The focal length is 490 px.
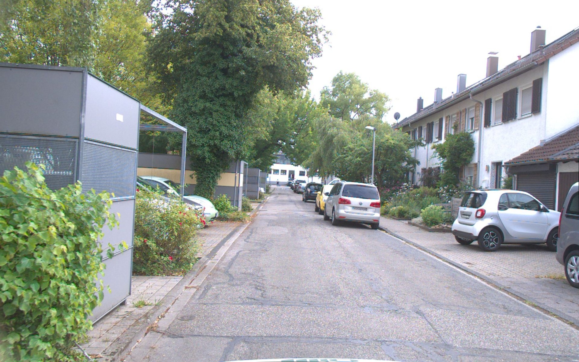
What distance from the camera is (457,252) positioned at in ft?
40.8

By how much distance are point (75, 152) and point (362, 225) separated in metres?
16.3

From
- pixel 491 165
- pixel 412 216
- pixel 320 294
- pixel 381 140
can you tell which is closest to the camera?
pixel 320 294

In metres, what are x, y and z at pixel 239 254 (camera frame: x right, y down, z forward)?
(-1.15, 1.53, 10.25)

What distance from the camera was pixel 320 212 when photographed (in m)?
24.3

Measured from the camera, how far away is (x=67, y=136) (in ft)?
13.5

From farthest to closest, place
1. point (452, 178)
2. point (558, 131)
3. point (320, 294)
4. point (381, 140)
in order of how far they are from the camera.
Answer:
1. point (381, 140)
2. point (452, 178)
3. point (558, 131)
4. point (320, 294)

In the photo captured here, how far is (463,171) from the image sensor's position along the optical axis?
24873 mm

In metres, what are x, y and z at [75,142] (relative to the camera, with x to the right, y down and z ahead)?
(-1.84, -0.29, 4.11)

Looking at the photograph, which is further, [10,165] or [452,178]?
[452,178]

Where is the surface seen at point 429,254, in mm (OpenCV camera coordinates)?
(3318, 1784, 11916)

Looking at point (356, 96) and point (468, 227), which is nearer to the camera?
point (468, 227)

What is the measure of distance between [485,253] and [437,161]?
1791cm

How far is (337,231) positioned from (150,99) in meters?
12.1

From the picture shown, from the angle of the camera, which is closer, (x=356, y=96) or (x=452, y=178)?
(x=452, y=178)

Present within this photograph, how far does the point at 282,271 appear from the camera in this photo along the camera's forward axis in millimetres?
8359

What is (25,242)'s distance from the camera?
2780 millimetres

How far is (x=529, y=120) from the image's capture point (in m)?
18.6

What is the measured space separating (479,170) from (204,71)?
1335cm

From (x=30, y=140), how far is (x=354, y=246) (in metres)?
8.97

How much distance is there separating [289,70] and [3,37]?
12805 millimetres

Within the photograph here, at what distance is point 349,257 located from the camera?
1030 centimetres

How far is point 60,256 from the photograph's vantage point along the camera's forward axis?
2.81 metres
